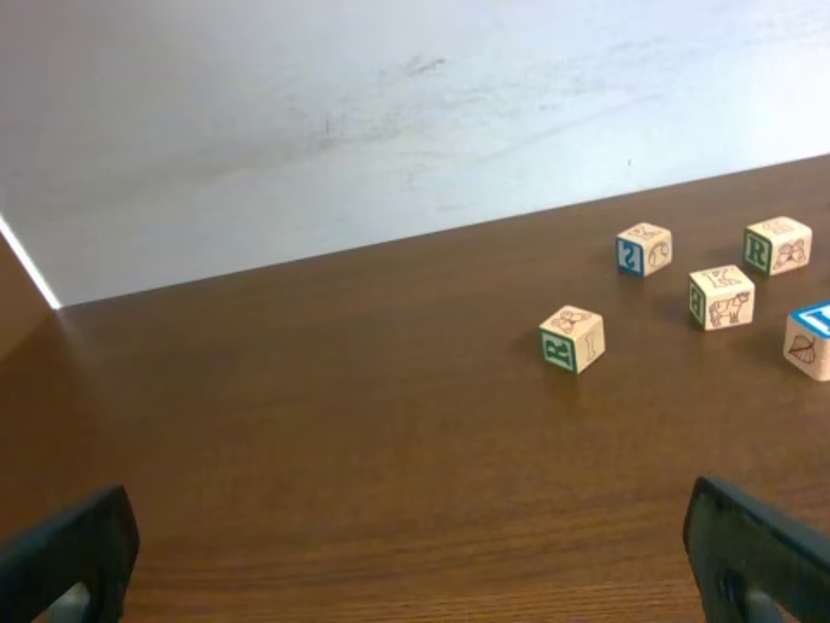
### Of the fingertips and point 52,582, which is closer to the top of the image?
the fingertips

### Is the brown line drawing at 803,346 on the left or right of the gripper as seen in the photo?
right

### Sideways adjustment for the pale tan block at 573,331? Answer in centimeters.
right: 10.2 centimeters

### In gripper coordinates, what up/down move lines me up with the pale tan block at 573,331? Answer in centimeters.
down: 9.7 centimeters

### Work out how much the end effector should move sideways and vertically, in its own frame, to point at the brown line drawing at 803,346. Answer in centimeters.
right: 22.4 centimeters, down: 8.6 centimeters

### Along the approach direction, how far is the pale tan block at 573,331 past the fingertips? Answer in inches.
9.8 inches

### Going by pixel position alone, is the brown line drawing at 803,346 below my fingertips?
no

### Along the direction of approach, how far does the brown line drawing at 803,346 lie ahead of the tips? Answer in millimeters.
209 millimeters

